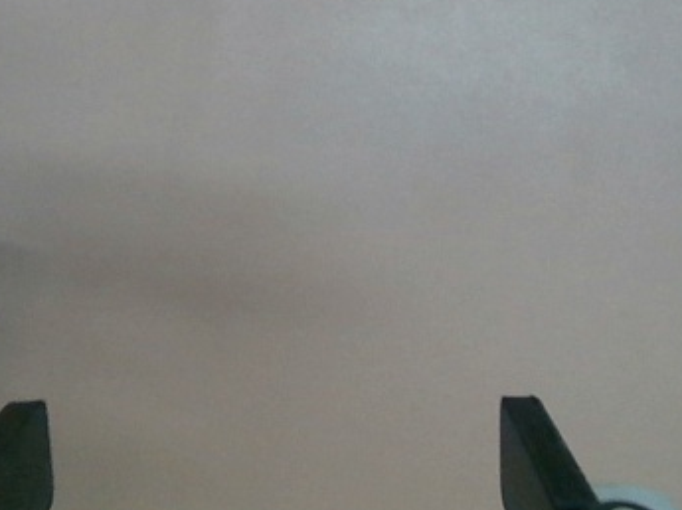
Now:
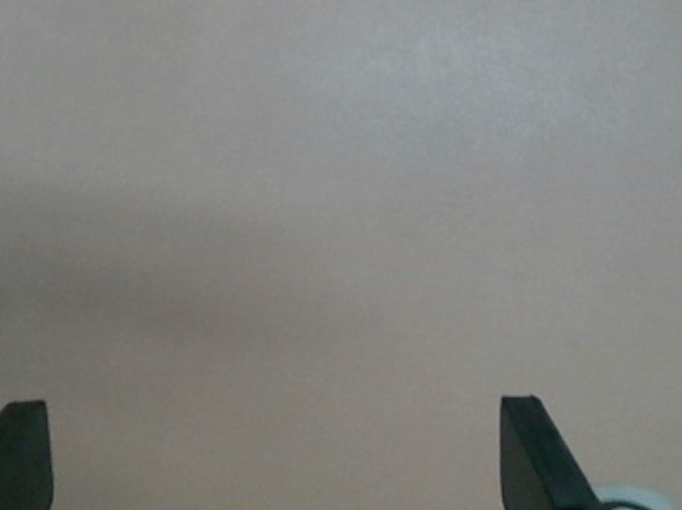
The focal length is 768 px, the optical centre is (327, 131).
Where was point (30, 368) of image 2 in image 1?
[49, 332]
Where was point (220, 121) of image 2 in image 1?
[247, 84]
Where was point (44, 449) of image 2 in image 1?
on the gripper
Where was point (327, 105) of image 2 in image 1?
[357, 70]
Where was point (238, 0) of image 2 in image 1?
out of view
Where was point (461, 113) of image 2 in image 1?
[497, 81]
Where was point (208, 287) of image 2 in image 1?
[231, 255]
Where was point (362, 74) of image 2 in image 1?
[395, 38]
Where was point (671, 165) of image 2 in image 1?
out of view
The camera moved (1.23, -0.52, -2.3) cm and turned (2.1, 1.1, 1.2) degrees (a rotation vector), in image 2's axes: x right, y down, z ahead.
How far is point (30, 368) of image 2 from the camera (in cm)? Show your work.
Match in image 1: (49, 332)
Lens distortion: small
Without the rotation = (49, 332) rotated by (-2.1, -1.1, -1.2) degrees = (34, 370)
Parallax in x = 34 - 30 = 4 px, too small to triangulate
Estimated depth ≈ 68.2 cm
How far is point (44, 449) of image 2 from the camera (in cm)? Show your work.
Match in image 1: it moves with the camera, so can't triangulate
Estimated depth ≈ 14.8 cm
